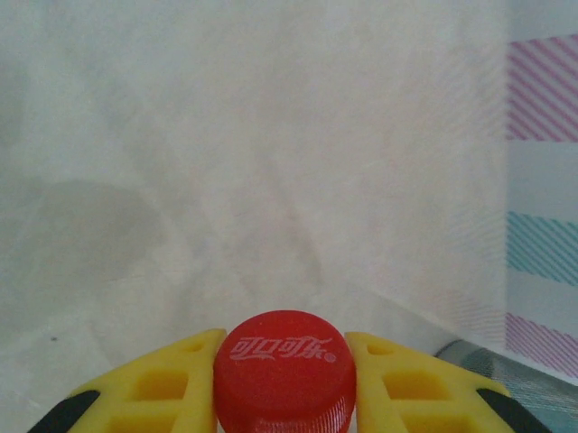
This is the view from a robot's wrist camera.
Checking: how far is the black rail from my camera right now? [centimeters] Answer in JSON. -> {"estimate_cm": null}
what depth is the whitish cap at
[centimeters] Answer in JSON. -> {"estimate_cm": null}
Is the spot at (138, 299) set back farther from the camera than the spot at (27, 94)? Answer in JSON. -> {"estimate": true}
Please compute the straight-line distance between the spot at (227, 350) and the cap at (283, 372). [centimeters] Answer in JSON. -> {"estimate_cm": 1.3}
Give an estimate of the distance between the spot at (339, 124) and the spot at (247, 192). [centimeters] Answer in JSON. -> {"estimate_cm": 5.5}
